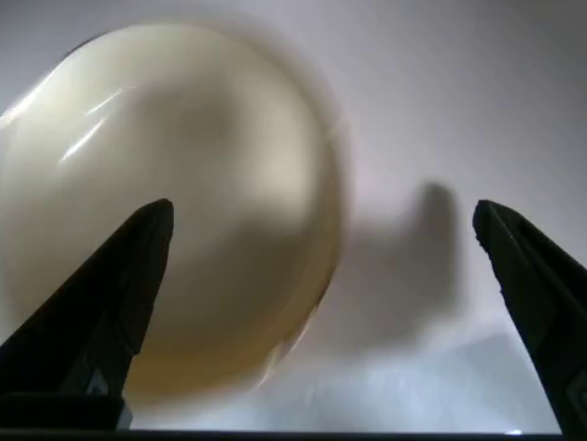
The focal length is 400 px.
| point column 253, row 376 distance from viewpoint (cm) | 16 |
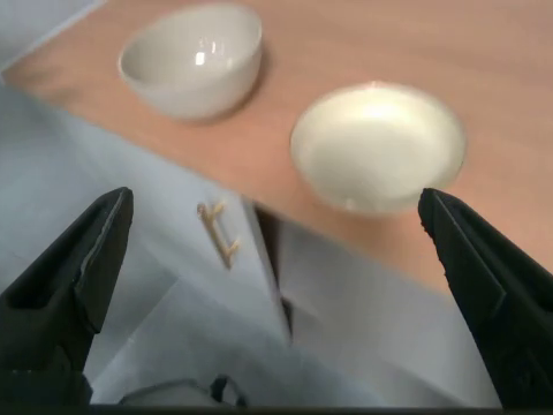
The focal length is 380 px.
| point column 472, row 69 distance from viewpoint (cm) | 40 |
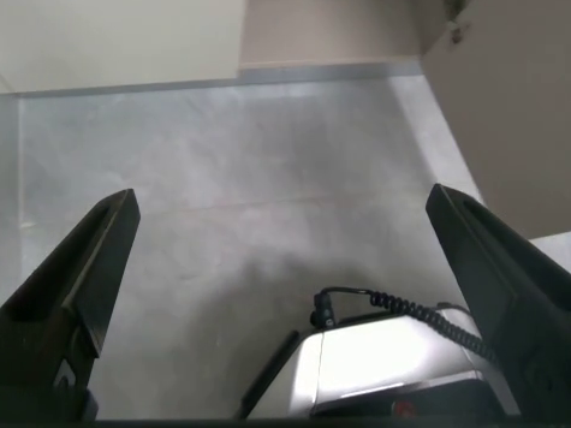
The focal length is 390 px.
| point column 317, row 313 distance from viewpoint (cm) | 56 |
